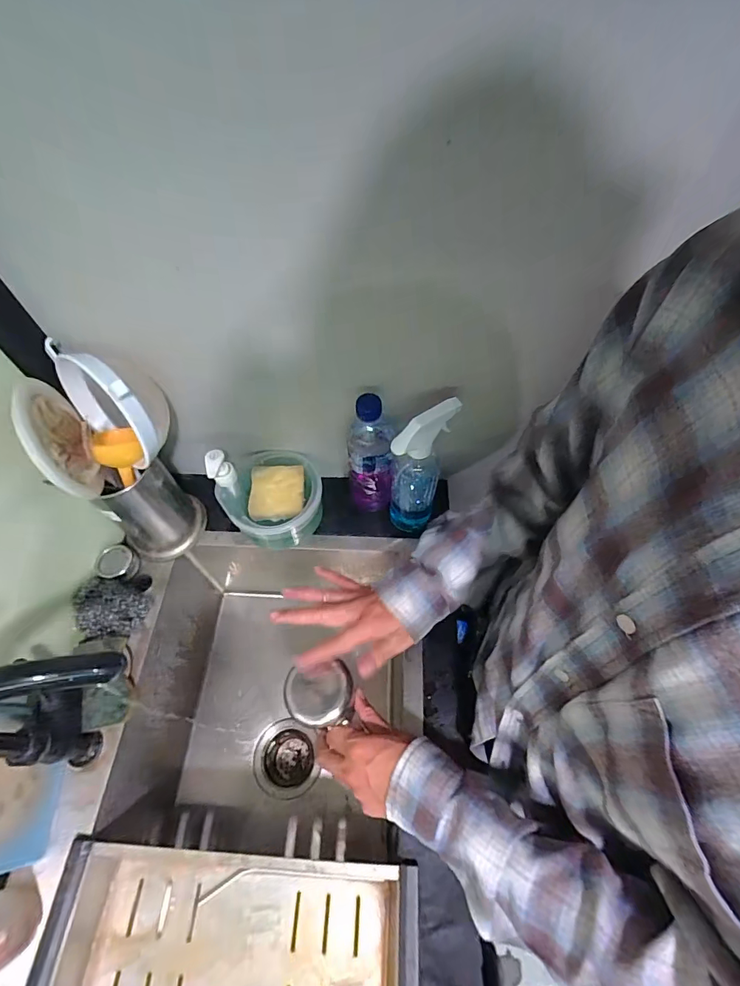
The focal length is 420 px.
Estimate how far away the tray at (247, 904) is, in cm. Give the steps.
Edge pixels: (49, 912), (416, 912)
Physical span ≈ 37.8 cm
Span in pixels = 416 - 49 = 367 px
Distance = focal length · physical span / span in pixels = 420 · 37.8 / 367 = 43.3 cm
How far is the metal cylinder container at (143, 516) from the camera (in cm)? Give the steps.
Edge pixels: (121, 488), (178, 557)
Physical span ≈ 13.0 cm
Span in pixels = √((178 - 121)² + (557 - 488)²) = 89 px
Distance = focal length · physical span / span in pixels = 420 · 13.0 / 89 = 61.3 cm
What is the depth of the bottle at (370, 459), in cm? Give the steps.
Edge pixels: (370, 393), (370, 512)
Physical span ≈ 17.2 cm
Span in pixels = 512 - 393 = 119 px
Distance = focal length · physical span / span in pixels = 420 · 17.2 / 119 = 60.7 cm
